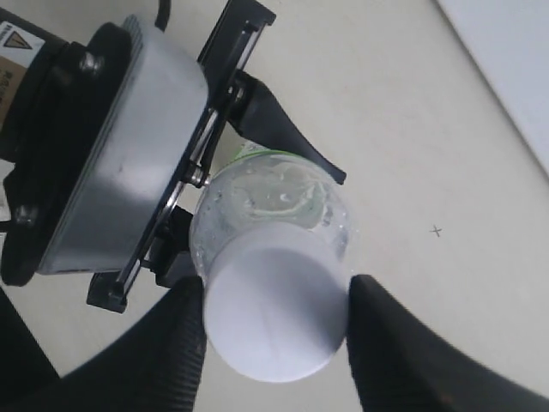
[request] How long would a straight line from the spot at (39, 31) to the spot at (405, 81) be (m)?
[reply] around 0.255 meters
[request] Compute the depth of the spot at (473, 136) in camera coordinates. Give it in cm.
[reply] around 32.8 centimeters
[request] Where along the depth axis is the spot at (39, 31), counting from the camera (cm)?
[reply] around 16.8 centimeters
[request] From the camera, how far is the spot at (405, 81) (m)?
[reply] around 0.331 meters
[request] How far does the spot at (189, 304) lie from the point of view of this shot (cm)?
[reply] around 9.9 centimeters
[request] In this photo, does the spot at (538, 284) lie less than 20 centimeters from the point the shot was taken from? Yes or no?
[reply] no
